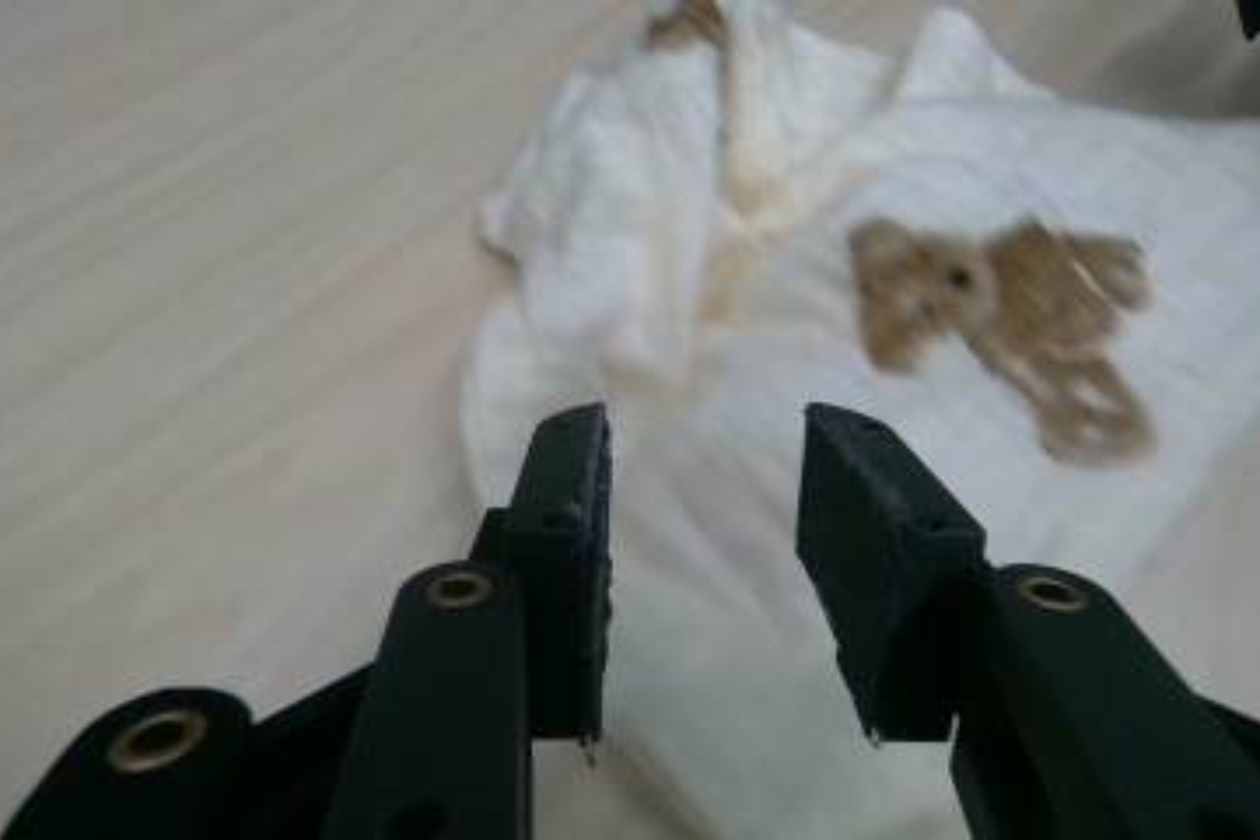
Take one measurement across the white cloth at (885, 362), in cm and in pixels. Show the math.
Actual size ~ 20.1 cm
Opposite edges: (554, 105), (1140, 560)
Size in the image = sqrt((1140 - 554)**2 + (560 - 105)**2) = 742 px
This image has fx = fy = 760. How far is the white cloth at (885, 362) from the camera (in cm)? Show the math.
Distance = focal length * actual size / size in the image = 760 * 20.1 / 742 = 20.6 cm
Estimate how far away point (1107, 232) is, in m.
0.212
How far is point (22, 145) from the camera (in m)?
0.230
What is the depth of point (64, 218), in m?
0.214
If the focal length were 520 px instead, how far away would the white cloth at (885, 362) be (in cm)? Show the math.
Distance = focal length * actual size / size in the image = 520 * 20.1 / 742 = 14.1 cm
